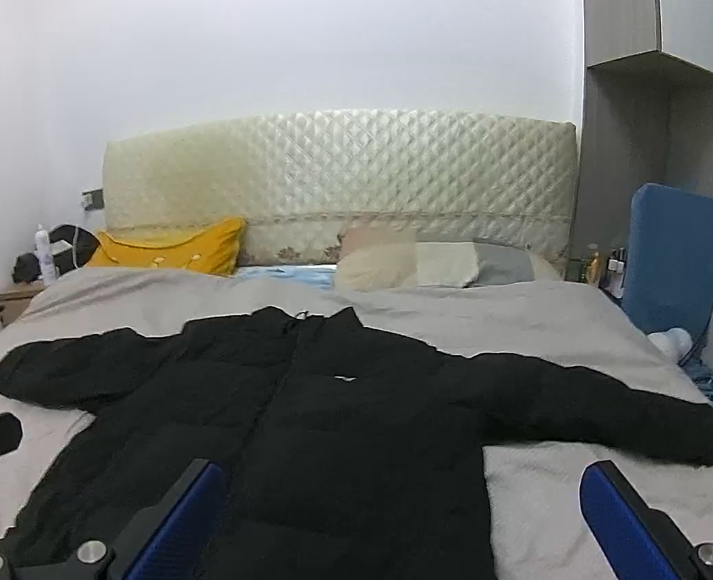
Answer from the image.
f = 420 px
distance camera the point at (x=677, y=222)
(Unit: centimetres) Roughly 86.0 centimetres.
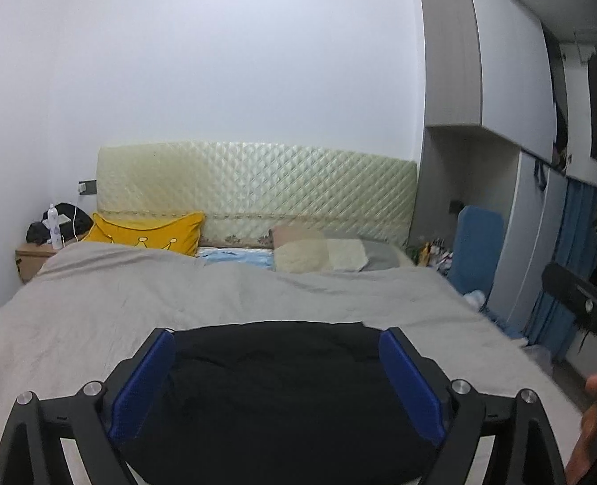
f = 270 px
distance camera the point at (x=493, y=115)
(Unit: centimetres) Roughly 86.7 centimetres.
